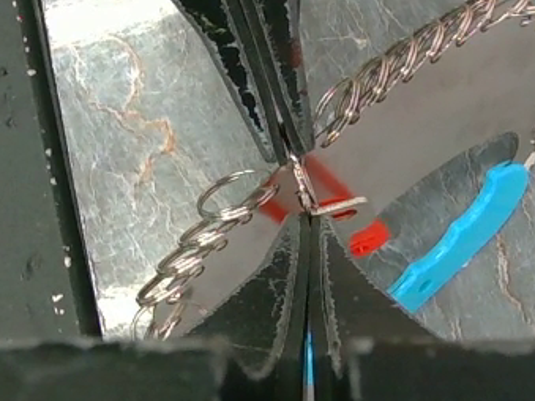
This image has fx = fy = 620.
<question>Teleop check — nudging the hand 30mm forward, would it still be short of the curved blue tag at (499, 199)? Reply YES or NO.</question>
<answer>YES.</answer>
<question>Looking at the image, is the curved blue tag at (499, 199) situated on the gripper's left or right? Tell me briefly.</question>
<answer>To center on the curved blue tag at (499, 199), the arm must translate right.</answer>
